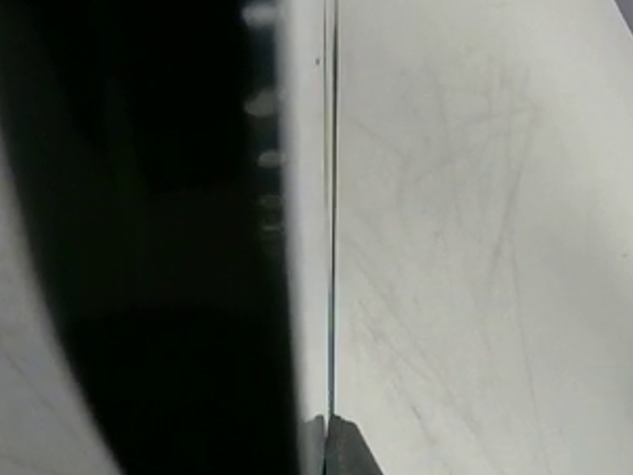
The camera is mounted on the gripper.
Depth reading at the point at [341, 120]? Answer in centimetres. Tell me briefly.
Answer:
Estimated at 45.6 cm.
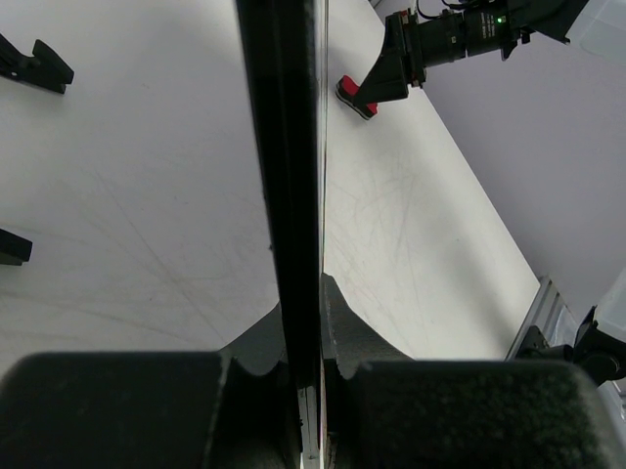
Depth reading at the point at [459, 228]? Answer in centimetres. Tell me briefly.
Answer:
Estimated at 65.2 cm.
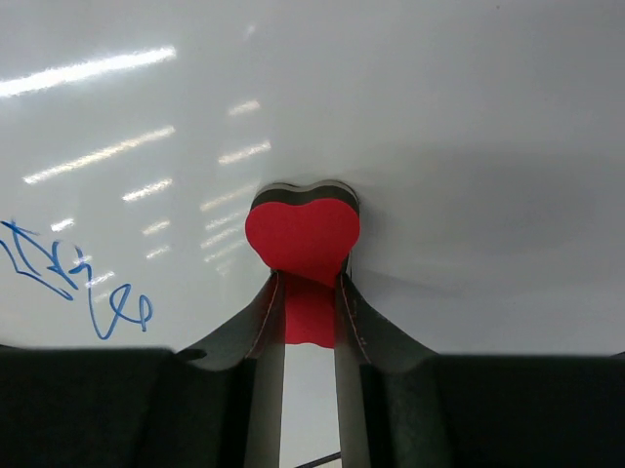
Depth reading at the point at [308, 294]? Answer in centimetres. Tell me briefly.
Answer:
Estimated at 14.8 cm.
